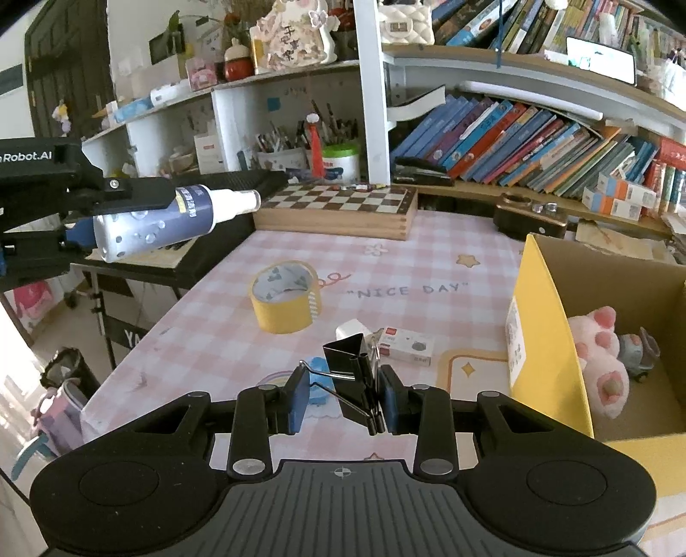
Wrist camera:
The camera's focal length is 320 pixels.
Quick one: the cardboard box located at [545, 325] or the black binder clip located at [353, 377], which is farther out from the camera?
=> the cardboard box
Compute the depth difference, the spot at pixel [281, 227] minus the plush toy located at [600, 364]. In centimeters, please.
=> 37 cm
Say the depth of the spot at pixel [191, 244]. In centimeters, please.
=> 53 cm
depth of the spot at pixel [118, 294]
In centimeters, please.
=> 163 cm
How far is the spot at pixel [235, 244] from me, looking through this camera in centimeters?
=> 55 cm
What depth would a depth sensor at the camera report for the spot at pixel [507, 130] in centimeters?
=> 53 cm
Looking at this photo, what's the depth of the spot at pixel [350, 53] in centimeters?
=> 51 cm
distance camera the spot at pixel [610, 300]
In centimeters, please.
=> 26 cm
